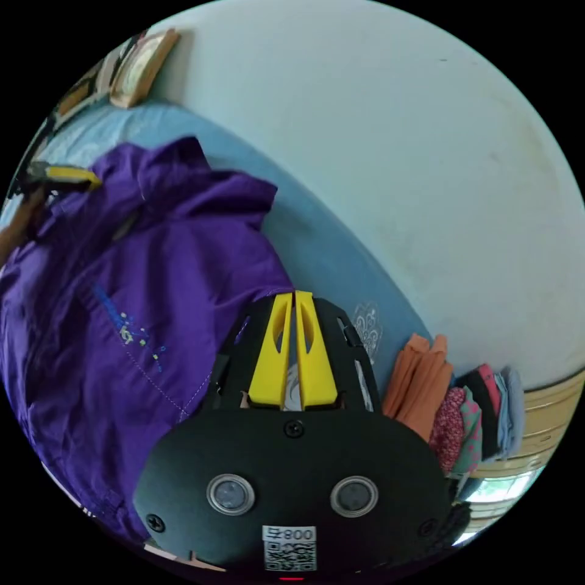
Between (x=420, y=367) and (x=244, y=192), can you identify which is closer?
(x=244, y=192)

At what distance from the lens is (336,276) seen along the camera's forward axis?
334mm

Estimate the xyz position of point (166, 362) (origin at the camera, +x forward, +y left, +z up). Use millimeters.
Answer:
(178, 170, -88)

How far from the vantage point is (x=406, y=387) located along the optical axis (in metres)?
0.306

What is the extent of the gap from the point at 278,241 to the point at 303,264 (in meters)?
0.061

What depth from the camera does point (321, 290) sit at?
310 mm

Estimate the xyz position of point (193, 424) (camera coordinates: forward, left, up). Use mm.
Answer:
(42, 34, -43)

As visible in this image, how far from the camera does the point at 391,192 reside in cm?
28.4

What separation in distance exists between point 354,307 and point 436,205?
28.7 centimetres

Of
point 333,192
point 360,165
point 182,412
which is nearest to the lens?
point 182,412

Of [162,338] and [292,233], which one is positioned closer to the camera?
[162,338]

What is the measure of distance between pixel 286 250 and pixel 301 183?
19.4cm

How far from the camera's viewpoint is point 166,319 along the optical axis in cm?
18.7

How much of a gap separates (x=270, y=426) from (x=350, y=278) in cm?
33.9

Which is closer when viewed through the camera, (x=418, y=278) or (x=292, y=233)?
(x=292, y=233)

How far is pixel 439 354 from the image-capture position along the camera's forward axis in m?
0.296

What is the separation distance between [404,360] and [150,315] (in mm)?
509

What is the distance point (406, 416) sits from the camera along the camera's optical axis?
261mm

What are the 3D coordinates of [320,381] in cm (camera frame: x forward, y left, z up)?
(6.5, -1.0, -3.5)

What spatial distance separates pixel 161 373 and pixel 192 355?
0.053 meters

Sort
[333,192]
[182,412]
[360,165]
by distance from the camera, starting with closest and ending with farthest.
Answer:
[182,412] < [360,165] < [333,192]

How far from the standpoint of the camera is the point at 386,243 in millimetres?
375

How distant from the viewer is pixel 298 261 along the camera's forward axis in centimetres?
30.3
